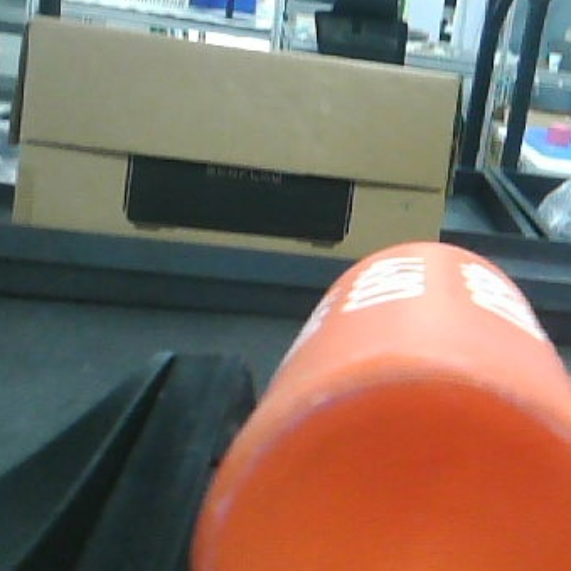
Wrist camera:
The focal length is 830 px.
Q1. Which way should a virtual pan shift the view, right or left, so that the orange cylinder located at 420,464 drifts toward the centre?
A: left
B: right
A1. B

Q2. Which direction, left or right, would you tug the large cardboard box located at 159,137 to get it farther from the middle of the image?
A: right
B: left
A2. B

